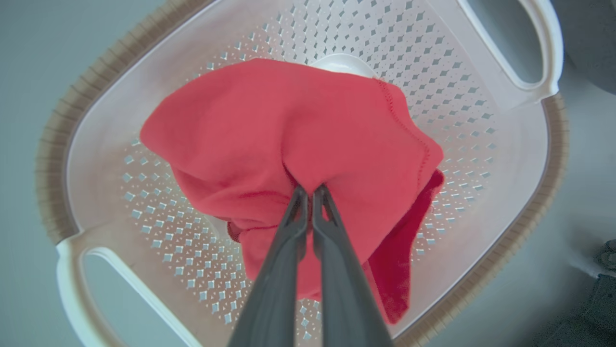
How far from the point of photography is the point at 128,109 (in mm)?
159

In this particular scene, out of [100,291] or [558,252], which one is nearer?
[100,291]

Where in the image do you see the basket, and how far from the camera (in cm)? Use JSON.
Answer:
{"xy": [58, 159], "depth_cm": 12.4}

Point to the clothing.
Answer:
(288,126)

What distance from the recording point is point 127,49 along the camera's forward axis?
12.8 cm

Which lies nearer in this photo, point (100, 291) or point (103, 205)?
point (103, 205)

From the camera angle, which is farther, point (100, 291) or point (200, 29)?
point (100, 291)

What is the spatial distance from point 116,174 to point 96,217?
39mm

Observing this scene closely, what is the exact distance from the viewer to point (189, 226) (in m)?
0.222

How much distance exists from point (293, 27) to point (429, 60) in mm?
126

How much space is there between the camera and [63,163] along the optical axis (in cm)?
12.7

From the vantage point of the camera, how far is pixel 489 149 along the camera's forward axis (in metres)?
0.184

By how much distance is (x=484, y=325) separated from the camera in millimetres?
301

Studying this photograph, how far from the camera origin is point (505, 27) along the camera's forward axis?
11.14 inches

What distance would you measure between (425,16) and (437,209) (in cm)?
15.4

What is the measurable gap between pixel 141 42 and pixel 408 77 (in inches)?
8.31

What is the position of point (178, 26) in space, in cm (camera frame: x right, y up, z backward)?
(-8.3, 10.0, -14.0)

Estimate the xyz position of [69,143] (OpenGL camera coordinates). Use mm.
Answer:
(-144, 24, -130)

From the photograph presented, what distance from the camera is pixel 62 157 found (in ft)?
0.414
